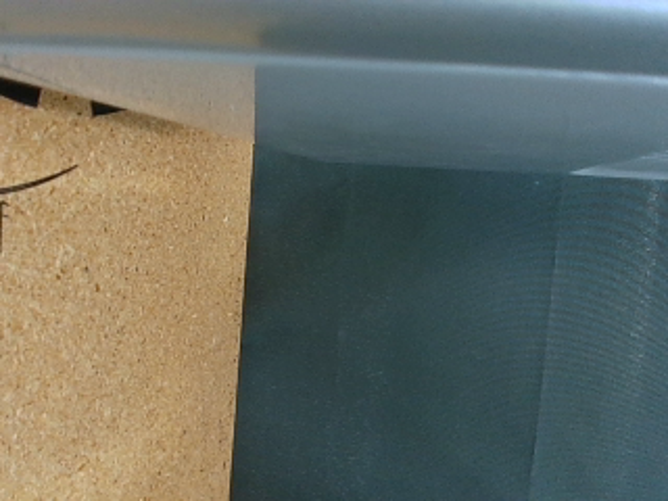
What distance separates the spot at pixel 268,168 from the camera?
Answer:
Depth: 42.4 centimeters.
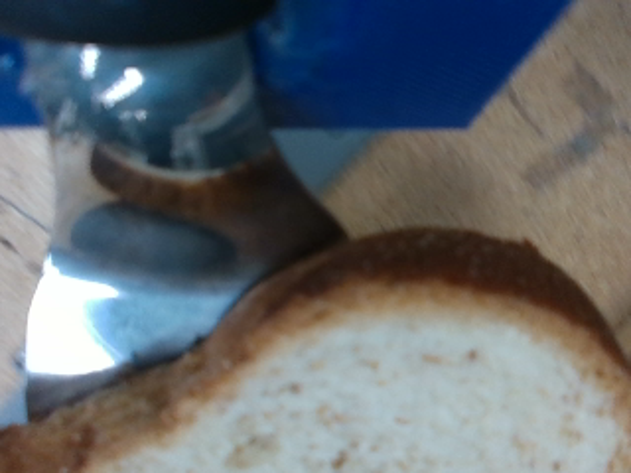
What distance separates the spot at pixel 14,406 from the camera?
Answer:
Depth: 21.6 centimeters.
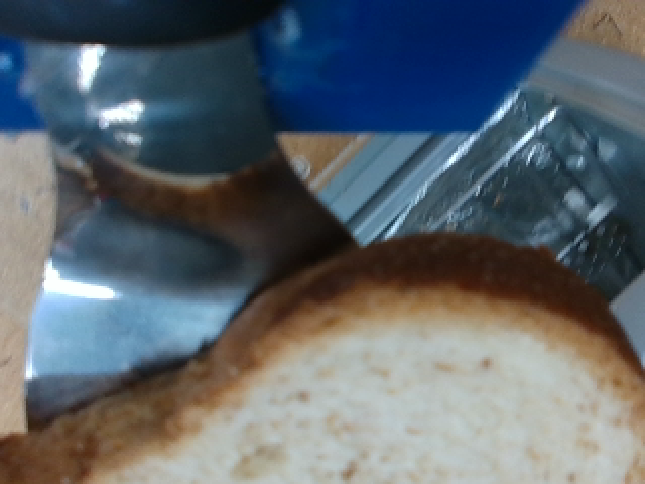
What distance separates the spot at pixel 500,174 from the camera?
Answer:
Depth: 33.9 centimeters.
